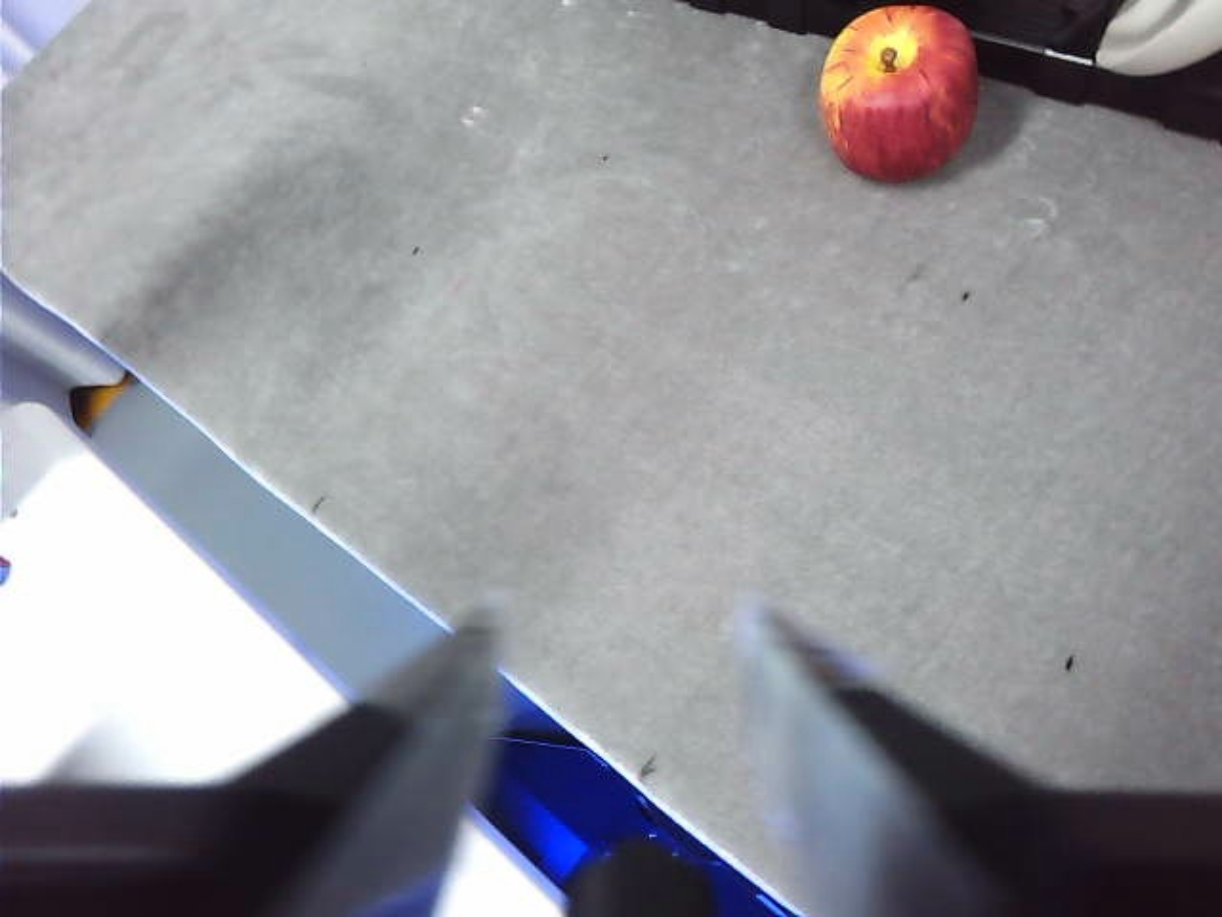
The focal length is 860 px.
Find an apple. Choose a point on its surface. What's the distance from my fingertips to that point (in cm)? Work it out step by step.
Where the fingertips would meet: at (625, 622), depth: about 13.4 cm
Apple: at (898, 85), depth: about 37.0 cm
Ahead = object depth - fingertip depth = 37.0 - 13.4 = 23.6 cm
Right of the fingertips: about 11.6 cm
Down from the fingertips: about -18.4 cm
Total distance = sqrt(ahead^2 + right^2 + down^2) = sqrt(23.6^2 + 11.6^2 + (-18.4)^2) = 32.1 cm
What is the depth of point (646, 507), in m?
0.39
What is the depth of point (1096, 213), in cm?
38.3
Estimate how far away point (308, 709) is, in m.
0.39
